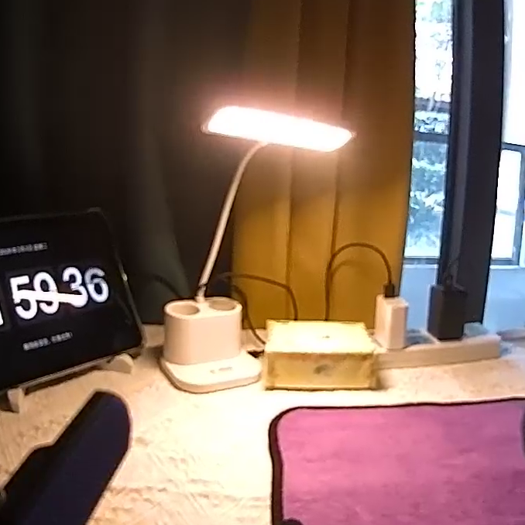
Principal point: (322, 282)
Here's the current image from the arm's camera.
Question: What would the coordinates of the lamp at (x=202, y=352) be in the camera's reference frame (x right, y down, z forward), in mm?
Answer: (-134, 99, 517)

